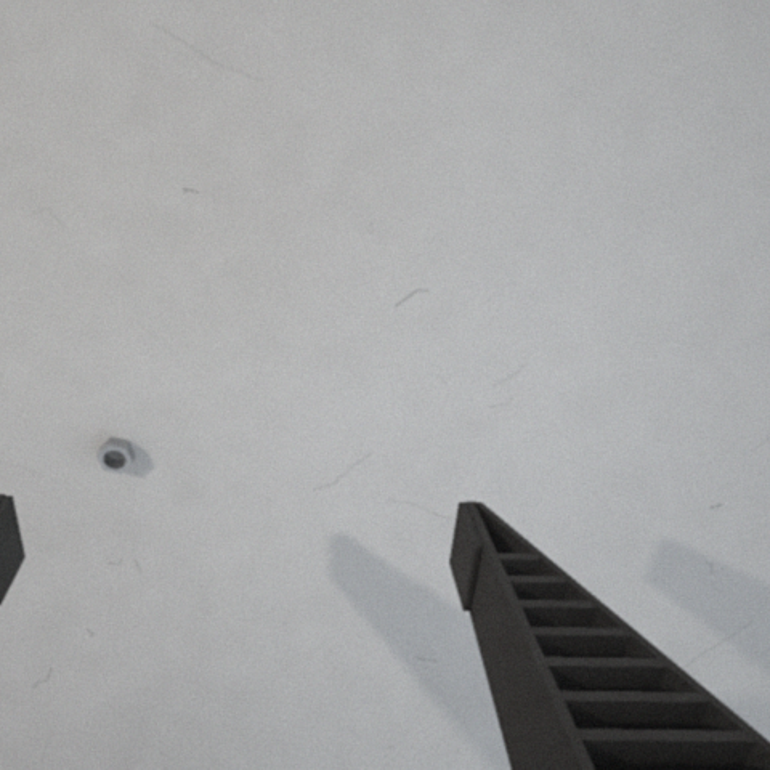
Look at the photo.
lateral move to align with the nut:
Left by 4.4 centimeters
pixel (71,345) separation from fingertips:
8.4 centimeters
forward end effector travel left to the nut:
6.4 centimeters
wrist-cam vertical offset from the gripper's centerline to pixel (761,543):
Down by 6.4 centimeters
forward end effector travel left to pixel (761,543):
7.1 centimeters
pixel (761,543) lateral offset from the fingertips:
Right by 17.4 centimeters
